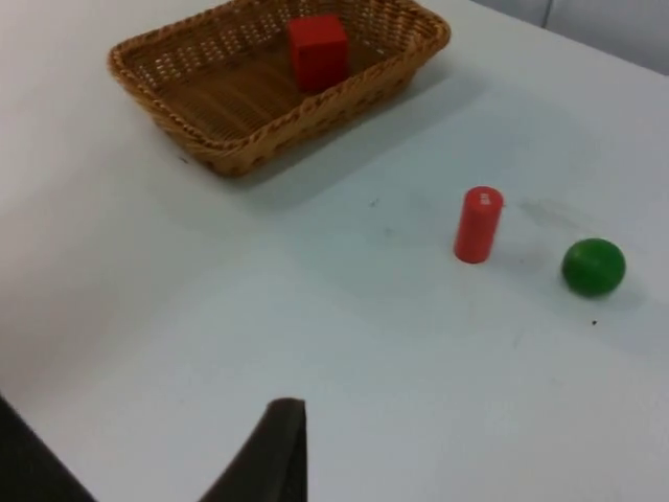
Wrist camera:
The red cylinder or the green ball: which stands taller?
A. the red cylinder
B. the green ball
A. the red cylinder
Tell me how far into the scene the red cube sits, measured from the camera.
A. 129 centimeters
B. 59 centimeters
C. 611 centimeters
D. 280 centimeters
B. 59 centimeters
